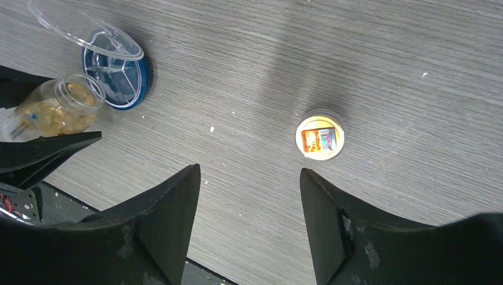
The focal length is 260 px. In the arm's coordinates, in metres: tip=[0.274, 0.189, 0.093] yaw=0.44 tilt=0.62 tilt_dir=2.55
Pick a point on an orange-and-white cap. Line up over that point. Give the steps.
Orange-and-white cap: pixel (321, 134)
Going straight down, the gripper lands at: (282, 131)
Error right in the picture ≈ 0.033 m
Error up in the picture ≈ 0.007 m
Picture right, in the arm's axes = (cos(yaw), sin(yaw)) = (cos(0.44), sin(0.44)) = (0.905, 0.426)
Picture up, in the arm's axes = (-sin(yaw), cos(yaw)) = (-0.426, 0.905)
Move = error right × picture right + error up × picture up = 0.033 × (0.905, 0.426) + 0.007 × (-0.426, 0.905) = (0.027, 0.020) m
New position = tip + move = (0.274, 0.189) + (0.027, 0.020) = (0.301, 0.209) m
Length of the move = √(0.027² + 0.020²) = 0.034 m
Lined up before moving (within 0.02 m)? 0.034 ≥ 0.02, so no
